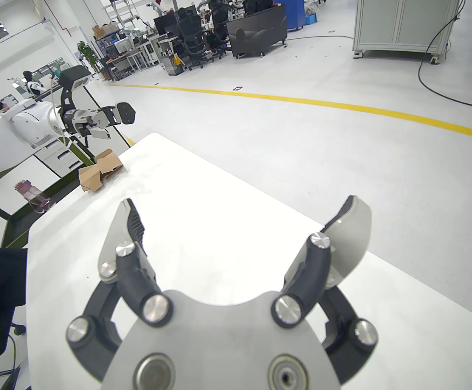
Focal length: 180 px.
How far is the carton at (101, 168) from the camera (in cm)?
58.3
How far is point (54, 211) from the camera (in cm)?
56.8
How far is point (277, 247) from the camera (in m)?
0.303
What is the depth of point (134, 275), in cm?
6.7
